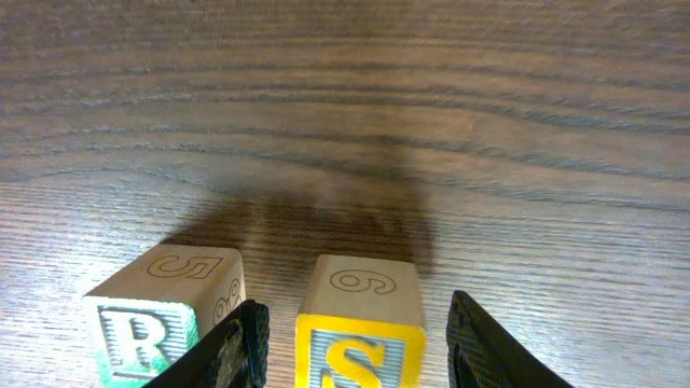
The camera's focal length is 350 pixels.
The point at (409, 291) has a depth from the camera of 9.1 cm.
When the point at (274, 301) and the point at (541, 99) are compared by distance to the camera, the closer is the point at (541, 99).
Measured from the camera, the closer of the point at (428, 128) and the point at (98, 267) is the point at (428, 128).
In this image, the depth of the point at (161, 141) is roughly 10.5 cm.
